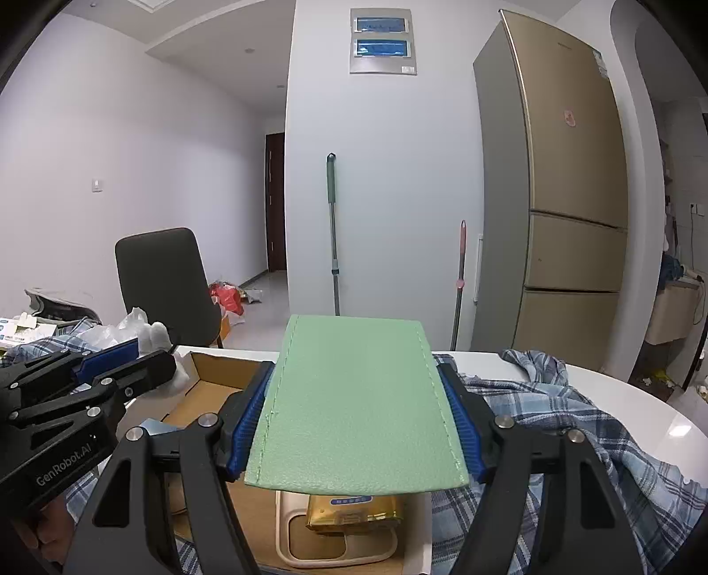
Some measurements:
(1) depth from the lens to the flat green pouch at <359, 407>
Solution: 93 mm
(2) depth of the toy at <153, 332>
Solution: 134 mm
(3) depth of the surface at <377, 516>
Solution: 117 mm
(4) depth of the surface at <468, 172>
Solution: 1101 mm
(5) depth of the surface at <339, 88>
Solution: 1040 mm
